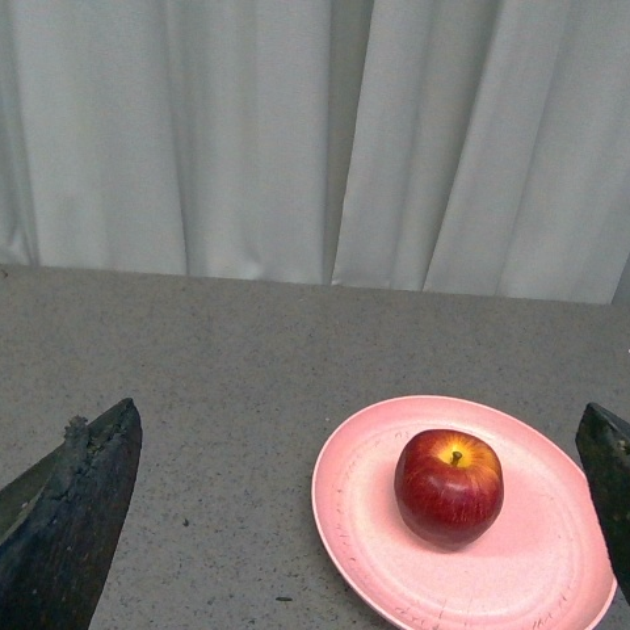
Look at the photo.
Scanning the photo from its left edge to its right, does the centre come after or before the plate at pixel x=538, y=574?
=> Before.
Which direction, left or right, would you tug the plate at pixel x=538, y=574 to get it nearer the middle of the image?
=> Left.
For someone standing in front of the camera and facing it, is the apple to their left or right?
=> Left.
